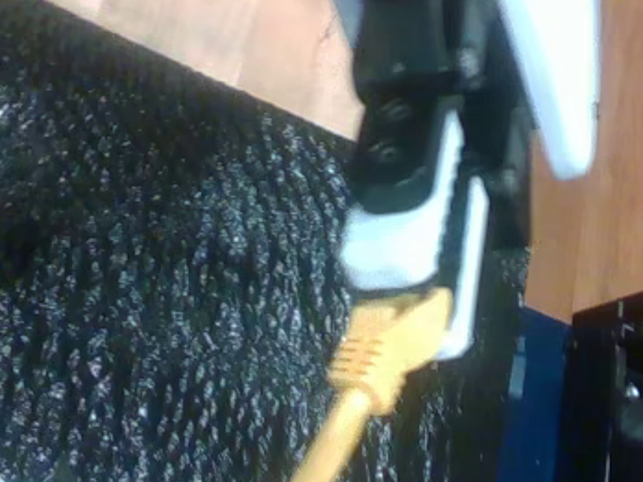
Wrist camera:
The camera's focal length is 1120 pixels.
Prompt: Please tell me the depth of the spot at pixel [200, 370] as seen from the camera. A rough figure will do. Use a full sentence.
Response: The spot at pixel [200, 370] has a depth from the camera of 21 inches.

Prompt: Which one is closer to the lens, the spot at pixel [303, 198] or the mat @ [30, 277], in this image? Use a full sentence.
Response: Checking the spot at pixel [303, 198] against the mat @ [30, 277], the one with less depth is the mat @ [30, 277].

Prompt: What's the distance to the spot at pixel [270, 440] from the camera position? A rough figure will do. Use a full sentence.
Response: The depth of the spot at pixel [270, 440] is 21 inches.

Prompt: Depth estimate for the spot at pixel [246, 469], please. A rough figure will do. Use a full sentence.
Response: The distance from the camera to the spot at pixel [246, 469] comes out to 21 inches.

Prompt: the depth at the spot at pixel [98, 425]? A rough figure will do. Use a full sentence.
Response: The camera sees the spot at pixel [98, 425] at a depth of 19 inches.

